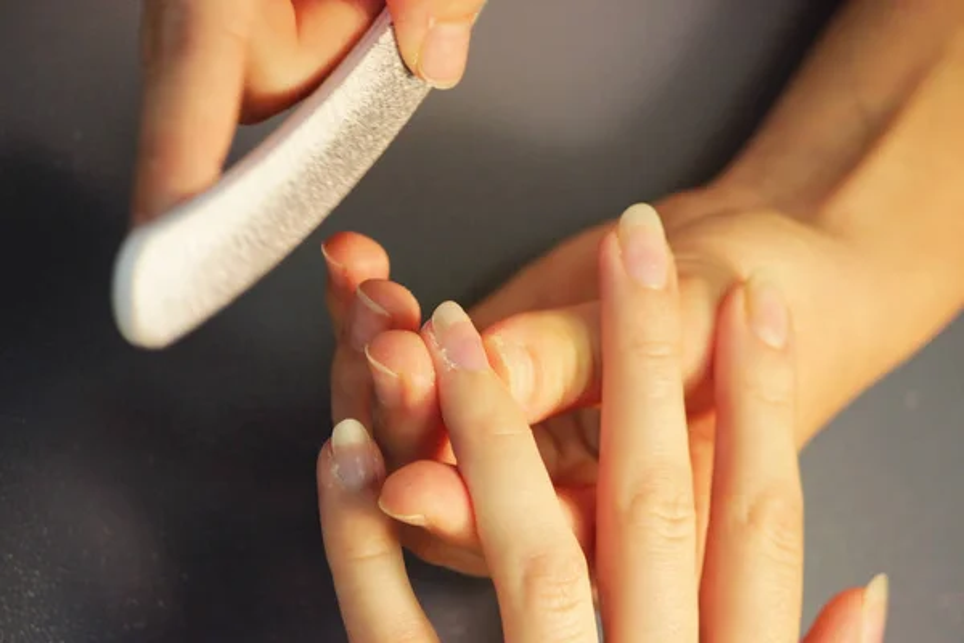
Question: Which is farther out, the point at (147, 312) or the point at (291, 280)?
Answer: the point at (291, 280)

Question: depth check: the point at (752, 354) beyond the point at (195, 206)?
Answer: yes

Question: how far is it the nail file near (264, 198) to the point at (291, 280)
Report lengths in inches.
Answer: approx. 5.2 inches

